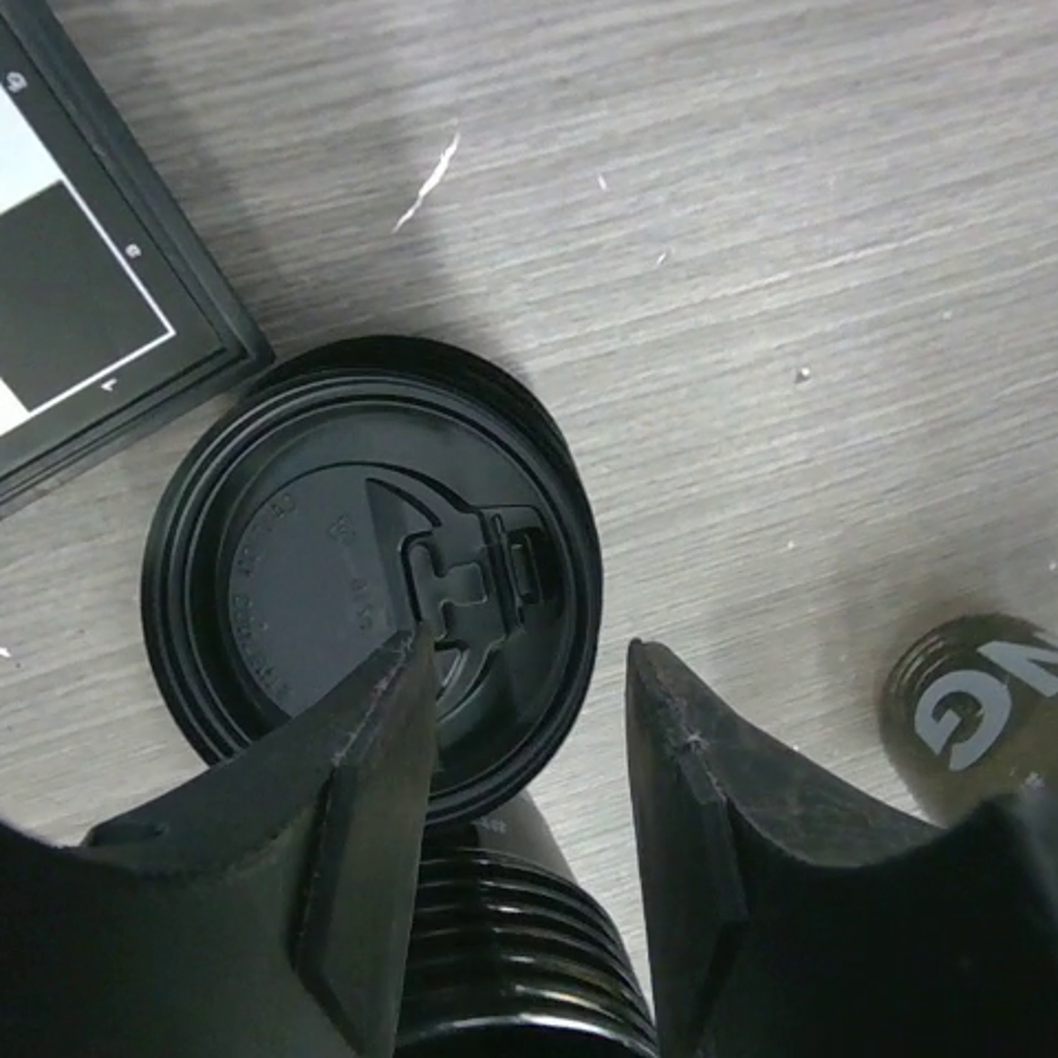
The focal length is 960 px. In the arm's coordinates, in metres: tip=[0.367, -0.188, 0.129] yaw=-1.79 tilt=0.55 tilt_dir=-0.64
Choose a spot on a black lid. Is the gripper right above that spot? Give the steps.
Black lid: at (375, 512)
Going straight down, the gripper lands at: (471, 538)
Offset right in the picture ≈ -0.017 m
Offset up in the picture ≈ 0.004 m
Picture right, in the arm's axes = (cos(yaw), sin(yaw)) = (cos(-1.79), sin(-1.79)) = (-0.217, -0.976)
Picture up, in the arm's axes = (-sin(yaw), cos(yaw)) = (0.976, -0.217)
Move = offset right · picture right + offset up · picture up = -0.017 · (-0.217, -0.976) + 0.004 · (0.976, -0.217) = (0.008, 0.016) m
Target = tip + move = (0.367, -0.188) + (0.008, 0.016) = (0.375, -0.172) m
Length of the move = √(0.008² + 0.016²) = 0.018 m
Lined up (within 0.02 m)? 0.018 < 0.02, so yes
